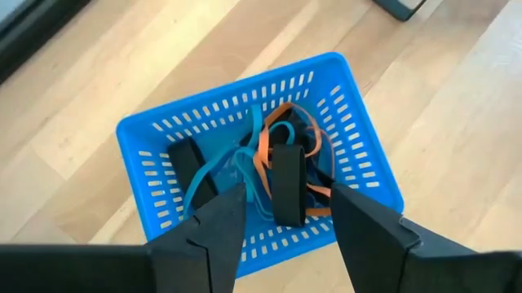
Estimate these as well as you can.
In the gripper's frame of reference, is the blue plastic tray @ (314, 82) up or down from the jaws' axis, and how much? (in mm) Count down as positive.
-35
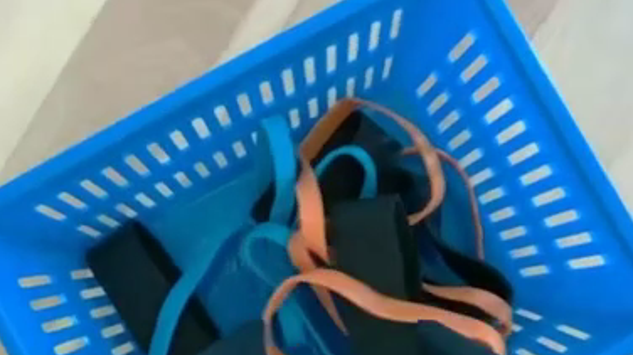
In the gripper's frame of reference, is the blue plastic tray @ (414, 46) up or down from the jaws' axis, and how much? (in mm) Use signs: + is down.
-58
